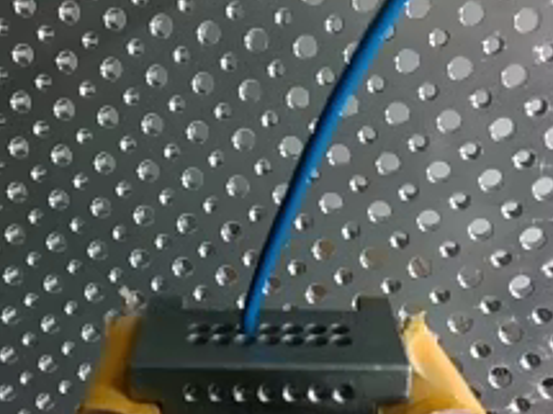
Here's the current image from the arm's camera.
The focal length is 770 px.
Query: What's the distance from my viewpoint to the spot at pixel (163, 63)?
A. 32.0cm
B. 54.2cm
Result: A. 32.0cm
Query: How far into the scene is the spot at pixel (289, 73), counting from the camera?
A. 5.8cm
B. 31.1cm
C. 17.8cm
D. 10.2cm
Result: B. 31.1cm
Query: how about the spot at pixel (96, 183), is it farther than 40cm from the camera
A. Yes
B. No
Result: B. No
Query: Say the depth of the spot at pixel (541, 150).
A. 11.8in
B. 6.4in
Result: A. 11.8in
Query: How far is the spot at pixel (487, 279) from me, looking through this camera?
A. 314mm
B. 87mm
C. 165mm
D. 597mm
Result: A. 314mm
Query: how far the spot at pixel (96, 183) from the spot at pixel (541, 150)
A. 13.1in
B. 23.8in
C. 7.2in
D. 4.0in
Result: C. 7.2in
